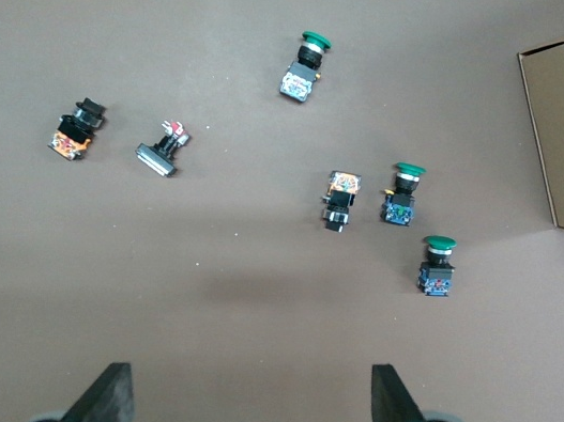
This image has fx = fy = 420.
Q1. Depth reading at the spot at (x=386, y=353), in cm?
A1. 60

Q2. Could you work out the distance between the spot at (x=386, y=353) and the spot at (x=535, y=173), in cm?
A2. 32

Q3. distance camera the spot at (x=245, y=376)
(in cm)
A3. 59

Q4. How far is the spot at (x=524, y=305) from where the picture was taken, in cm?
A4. 60

